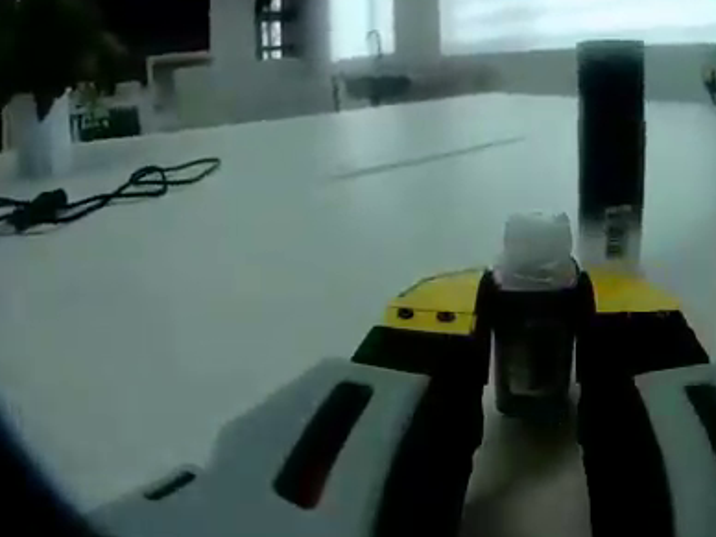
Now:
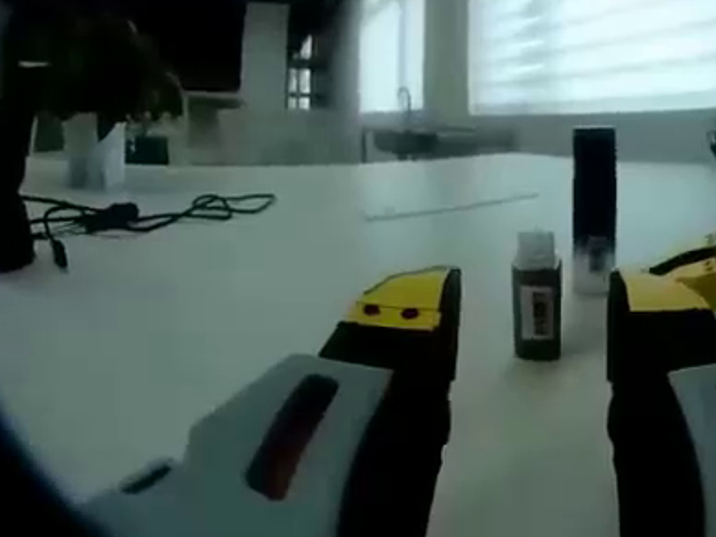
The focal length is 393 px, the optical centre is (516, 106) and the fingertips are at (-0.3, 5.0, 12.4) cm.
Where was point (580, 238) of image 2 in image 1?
[591, 207]
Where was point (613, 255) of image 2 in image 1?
[639, 223]
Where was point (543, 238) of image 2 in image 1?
[550, 235]
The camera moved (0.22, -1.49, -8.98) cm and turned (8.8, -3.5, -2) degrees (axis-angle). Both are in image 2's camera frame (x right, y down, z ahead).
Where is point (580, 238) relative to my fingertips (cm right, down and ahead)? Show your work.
Same point in image 1: (591, 207)
Lens distortion: too large to triangulate
Estimated depth ≈ 26.0 cm
Right of the camera ≈ 4.5 cm
Down from the camera ≈ 9.2 cm
Offset = (right, down, depth) - fingertips = (4.5, 9.2, 26.0) - (-0.3, 5.0, 12.4) = (4.8, 4.2, 13.6) cm
Would closing now pinch that exact spot? no
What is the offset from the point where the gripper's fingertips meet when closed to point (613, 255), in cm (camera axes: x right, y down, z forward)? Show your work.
Same point in image 1: (639, 223)
Lens distortion: small
With the camera's turn undone = (639, 223) rotated by (-8.8, 3.5, 2) degrees = (669, 301)
Disparity in x = 669 - 613 = 56 px
Pixels from centre = 669 - 516 = 153 px
Depth = (focal length × move right - pixels from centre × move ahead) / disparity = (393 × 0.22 - 153 × (-8.98)) / 56 = (86.46 - (-1373.94)) / 56 = 1460.4 / 56 = 26.1 cm
Right of the camera ≈ 7.0 cm
Down from the camera ≈ 10.7 cm
Offset = (right, down, depth) - fingertips = (7.0, 10.7, 26.1) - (-0.3, 5.0, 12.4) = (7.3, 5.7, 13.7) cm
Would closing now pinch that exact spot? no
